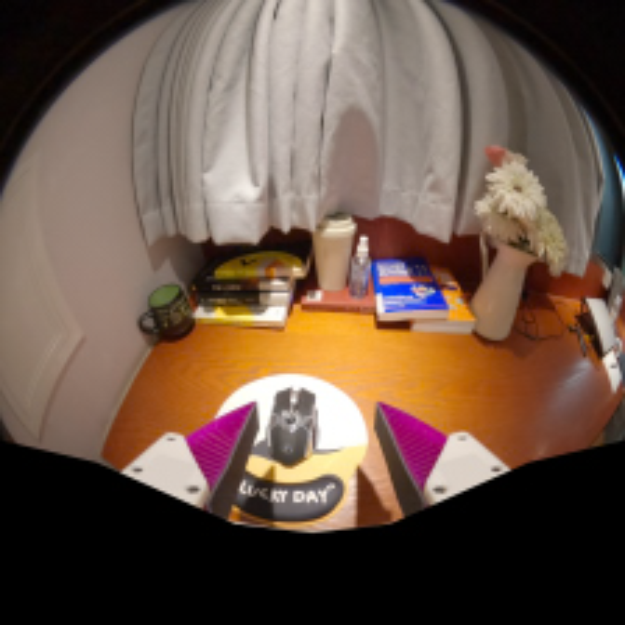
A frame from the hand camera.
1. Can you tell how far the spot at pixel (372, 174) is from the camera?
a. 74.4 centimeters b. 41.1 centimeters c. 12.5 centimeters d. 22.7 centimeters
b
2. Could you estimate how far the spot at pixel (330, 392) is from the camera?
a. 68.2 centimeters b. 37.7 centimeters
b
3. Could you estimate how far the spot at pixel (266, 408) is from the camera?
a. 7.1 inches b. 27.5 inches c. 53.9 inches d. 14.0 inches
d
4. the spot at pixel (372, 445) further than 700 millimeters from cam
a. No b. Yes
a
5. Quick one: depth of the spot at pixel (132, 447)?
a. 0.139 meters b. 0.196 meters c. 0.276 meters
c
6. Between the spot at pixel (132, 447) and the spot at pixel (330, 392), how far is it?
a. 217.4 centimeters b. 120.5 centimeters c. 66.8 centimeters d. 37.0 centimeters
d
